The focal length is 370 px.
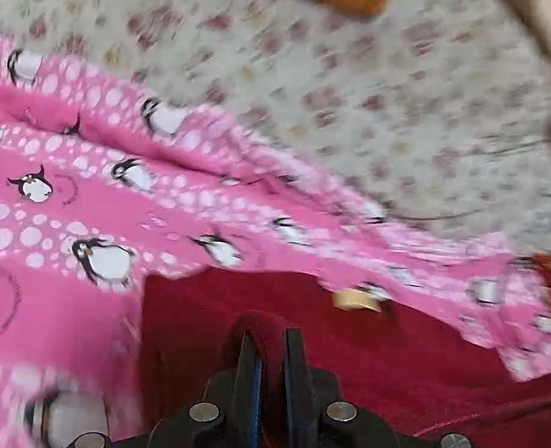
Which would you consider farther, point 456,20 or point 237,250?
point 456,20

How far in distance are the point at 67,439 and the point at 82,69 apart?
14.83 inches

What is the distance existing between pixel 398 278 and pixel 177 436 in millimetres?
448

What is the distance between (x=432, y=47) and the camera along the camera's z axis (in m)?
0.514

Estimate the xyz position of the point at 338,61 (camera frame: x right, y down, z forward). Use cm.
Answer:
(9.2, -24.0, 50.0)

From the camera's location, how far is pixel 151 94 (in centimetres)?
38.1

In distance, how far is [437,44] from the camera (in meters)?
0.513

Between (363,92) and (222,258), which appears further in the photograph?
(363,92)

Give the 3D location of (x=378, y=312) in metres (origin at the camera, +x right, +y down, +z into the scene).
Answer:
(0.106, 0.090, 0.359)

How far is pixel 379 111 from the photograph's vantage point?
0.532 meters

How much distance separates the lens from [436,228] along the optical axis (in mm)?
571

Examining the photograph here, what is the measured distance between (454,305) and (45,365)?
0.501 meters

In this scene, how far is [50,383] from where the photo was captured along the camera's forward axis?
16.3 centimetres

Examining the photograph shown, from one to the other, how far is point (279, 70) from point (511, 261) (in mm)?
518

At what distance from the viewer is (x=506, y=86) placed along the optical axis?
1.883ft

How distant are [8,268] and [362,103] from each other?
49.5 cm

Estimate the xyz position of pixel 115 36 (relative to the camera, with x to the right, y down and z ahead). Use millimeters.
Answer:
(-199, -238, 387)

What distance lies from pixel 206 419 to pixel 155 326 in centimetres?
16.0

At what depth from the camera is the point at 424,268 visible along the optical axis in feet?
1.763

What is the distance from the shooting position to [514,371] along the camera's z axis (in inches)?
16.42

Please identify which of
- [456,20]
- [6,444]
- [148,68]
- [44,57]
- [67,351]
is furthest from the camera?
[456,20]

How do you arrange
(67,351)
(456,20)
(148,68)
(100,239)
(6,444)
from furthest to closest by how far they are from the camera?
(456,20)
(148,68)
(100,239)
(67,351)
(6,444)

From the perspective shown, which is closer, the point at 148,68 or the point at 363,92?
the point at 148,68
